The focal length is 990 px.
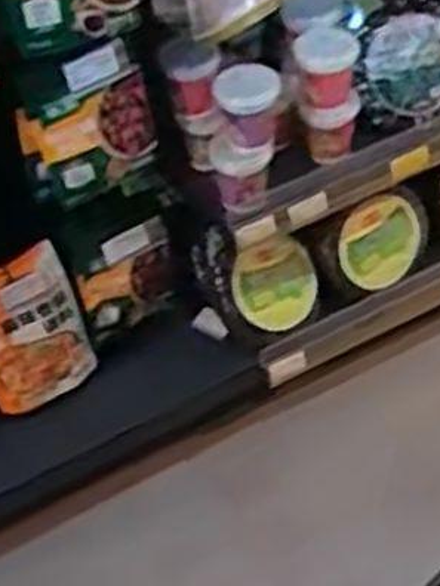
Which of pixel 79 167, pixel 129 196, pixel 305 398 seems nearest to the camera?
pixel 79 167

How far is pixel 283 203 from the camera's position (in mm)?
1707

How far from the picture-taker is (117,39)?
139.4 centimetres

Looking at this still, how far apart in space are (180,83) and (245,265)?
39.3cm

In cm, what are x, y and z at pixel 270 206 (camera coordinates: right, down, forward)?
(8.4, -14.0, 167.2)

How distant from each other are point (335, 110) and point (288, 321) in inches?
14.88

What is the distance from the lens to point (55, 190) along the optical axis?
1561 mm

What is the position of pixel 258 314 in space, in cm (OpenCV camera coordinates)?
(6.9, 4.0, 178.7)

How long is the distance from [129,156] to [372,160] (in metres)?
0.439

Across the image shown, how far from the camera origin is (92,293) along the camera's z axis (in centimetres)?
171.7

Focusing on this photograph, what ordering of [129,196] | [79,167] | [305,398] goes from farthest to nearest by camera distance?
[305,398]
[129,196]
[79,167]

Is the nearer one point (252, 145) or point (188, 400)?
point (252, 145)

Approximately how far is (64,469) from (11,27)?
0.740 meters

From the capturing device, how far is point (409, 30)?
5.784 feet

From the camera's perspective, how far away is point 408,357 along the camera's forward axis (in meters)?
2.061

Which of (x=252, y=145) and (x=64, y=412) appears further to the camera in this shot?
(x=64, y=412)

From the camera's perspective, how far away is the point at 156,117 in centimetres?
164.5

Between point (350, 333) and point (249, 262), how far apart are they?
0.241 meters

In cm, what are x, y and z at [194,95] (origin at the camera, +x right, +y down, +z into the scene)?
(-3.9, -30.5, 160.6)

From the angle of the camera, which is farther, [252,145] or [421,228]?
[421,228]

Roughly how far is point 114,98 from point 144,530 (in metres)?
0.714

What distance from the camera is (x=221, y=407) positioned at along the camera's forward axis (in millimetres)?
1881

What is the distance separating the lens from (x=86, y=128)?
1.500 metres
